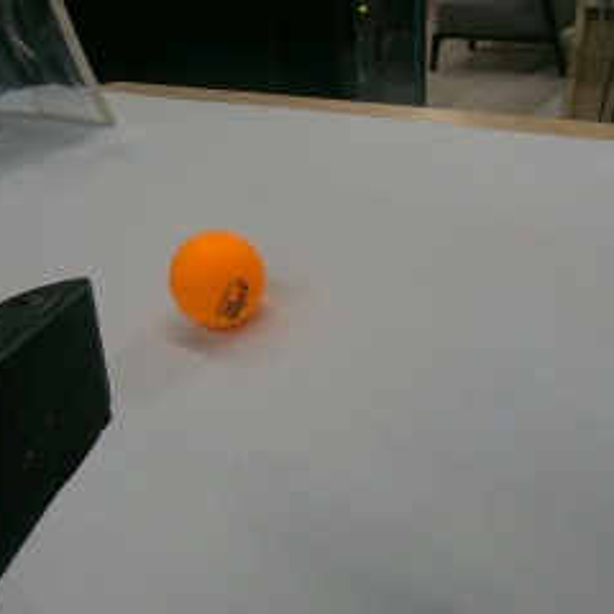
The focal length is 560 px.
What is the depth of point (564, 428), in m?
0.178
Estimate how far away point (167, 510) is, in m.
0.166
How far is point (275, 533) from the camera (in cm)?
15.7
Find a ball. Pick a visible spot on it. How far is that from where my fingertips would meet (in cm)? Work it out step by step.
Where the fingertips would meet: at (383, 339), depth ≈ 11.2 cm
Ball: at (218, 277), depth ≈ 21.8 cm
Forward = object depth - fingertip depth = 21.8 - 11.2 = 10.6 cm
Right of the fingertips ≈ -5.6 cm
Down from the fingertips ≈ -1.8 cm
Total distance = √(forward² + right² + down²) = √(10.6² + (-5.6)² + (-1.8)²) = 12.1 cm
